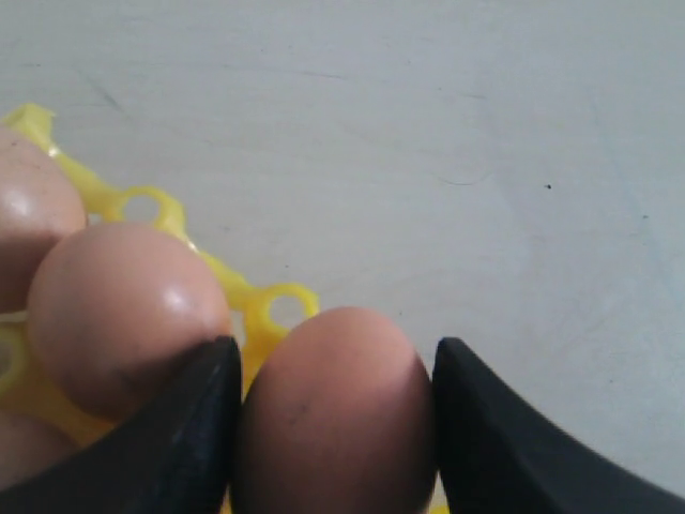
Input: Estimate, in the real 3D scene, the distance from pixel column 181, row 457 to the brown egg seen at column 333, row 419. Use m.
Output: Around 0.027 m, point to point.
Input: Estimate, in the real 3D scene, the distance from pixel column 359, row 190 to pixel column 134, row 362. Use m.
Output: Around 0.119 m, point to point.
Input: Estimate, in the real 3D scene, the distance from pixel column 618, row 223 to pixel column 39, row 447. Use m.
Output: Around 0.218 m, point to point.
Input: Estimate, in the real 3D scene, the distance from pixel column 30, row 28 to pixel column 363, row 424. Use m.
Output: Around 0.199 m, point to point.
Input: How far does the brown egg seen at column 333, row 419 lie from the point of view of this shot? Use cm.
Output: Its depth is about 9.4 cm.
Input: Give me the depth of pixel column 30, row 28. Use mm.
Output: 203 mm.
